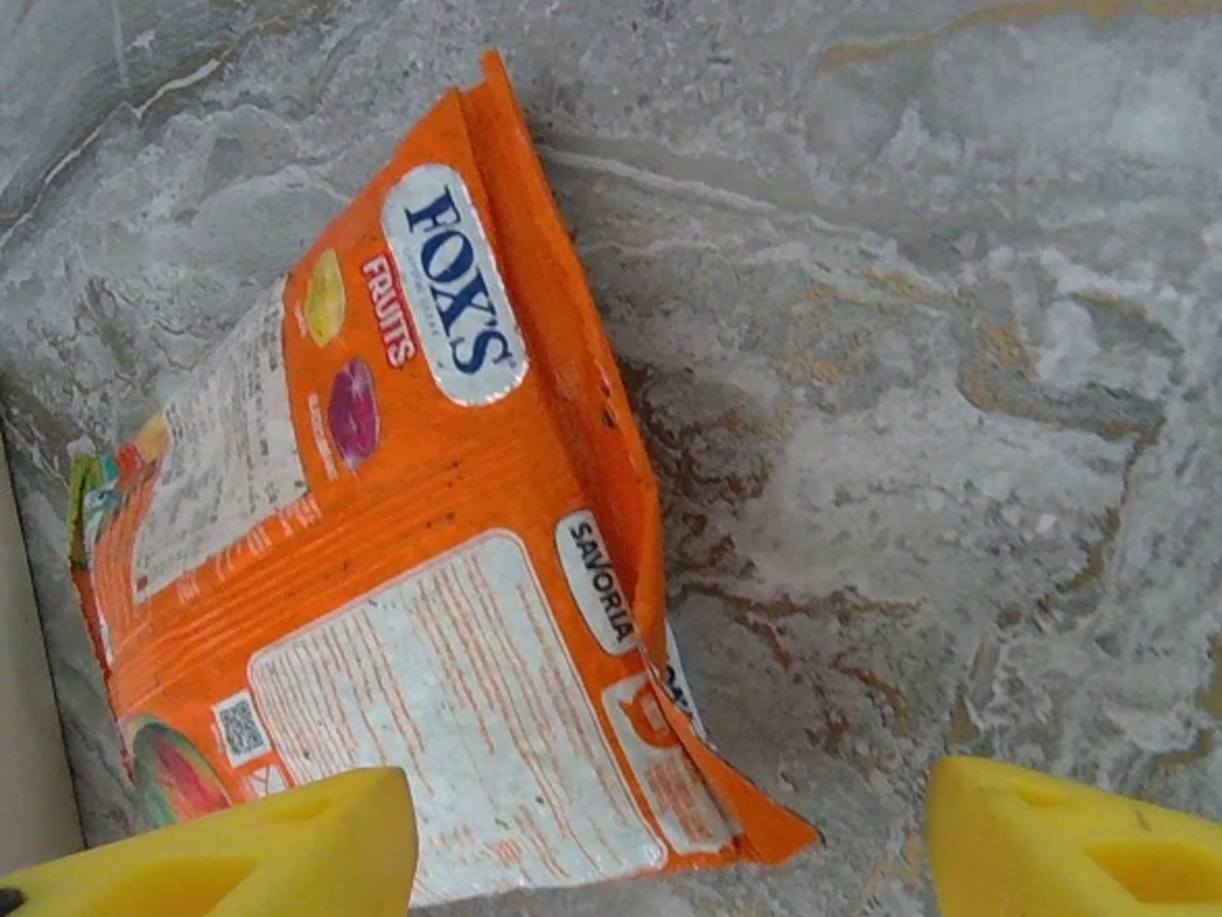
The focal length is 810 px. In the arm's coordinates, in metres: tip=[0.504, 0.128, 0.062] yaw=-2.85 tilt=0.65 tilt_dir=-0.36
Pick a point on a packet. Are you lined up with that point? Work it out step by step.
Packet: at (372, 550)
Spot straight below the gripper: (803, 700)
Error right in the picture ≈ -0.060 m
Error up in the picture ≈ 0.025 m
Picture right, in the arm's axes = (cos(yaw), sin(yaw)) = (cos(-2.85), sin(-2.85)) = (-0.958, -0.287)
Picture up, in the arm's axes = (-sin(yaw), cos(yaw)) = (0.287, -0.958)
Move = error right × picture right + error up × picture up = -0.060 × (-0.958, -0.287) + 0.025 × (0.287, -0.958) = (0.065, -0.007) m
New position = tip + move = (0.504, 0.128) + (0.065, -0.007) = (0.569, 0.121) m
Length of the move = √(0.065² + (-0.007)²) = 0.065 m
Lined up (within 0.02 m)? 0.065 ≥ 0.02, so no
